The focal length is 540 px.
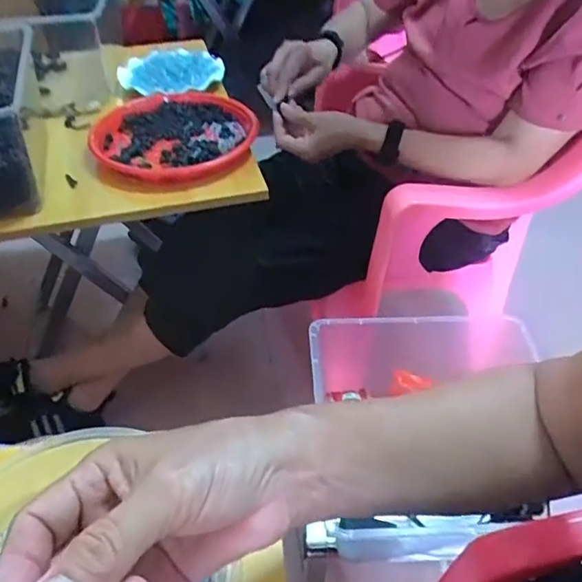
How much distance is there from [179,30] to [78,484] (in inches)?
81.28

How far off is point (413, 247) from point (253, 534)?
599 millimetres

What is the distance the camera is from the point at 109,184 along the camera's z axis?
2.445 feet

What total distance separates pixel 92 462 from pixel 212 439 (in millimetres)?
56

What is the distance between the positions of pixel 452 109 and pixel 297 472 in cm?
67.1

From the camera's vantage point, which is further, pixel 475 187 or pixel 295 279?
pixel 295 279

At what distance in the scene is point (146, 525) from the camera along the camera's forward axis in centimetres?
20.7

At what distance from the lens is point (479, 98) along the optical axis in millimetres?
737

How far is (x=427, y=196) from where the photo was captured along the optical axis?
704 mm

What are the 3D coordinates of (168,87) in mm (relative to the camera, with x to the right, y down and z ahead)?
(-206, -342, 899)

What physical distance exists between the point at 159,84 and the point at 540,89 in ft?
1.93

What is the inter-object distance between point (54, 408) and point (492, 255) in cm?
77.2

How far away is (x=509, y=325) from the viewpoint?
2.462ft

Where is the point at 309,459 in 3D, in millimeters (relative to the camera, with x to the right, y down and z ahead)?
(9, 82, 259)

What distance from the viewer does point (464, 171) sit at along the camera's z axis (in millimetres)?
731

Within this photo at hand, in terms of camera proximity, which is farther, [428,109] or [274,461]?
[428,109]

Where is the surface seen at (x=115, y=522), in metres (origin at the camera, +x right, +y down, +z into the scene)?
(-0.067, 0.089, 0.207)

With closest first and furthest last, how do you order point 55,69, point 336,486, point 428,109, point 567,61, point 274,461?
1. point 274,461
2. point 336,486
3. point 567,61
4. point 428,109
5. point 55,69

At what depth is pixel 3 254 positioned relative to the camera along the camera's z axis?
50.13 inches

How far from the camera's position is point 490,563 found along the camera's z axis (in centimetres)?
41.7

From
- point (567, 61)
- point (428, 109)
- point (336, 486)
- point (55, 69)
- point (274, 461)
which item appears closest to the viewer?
point (274, 461)

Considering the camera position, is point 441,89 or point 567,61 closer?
point 567,61

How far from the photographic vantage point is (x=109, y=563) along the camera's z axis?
19.9cm
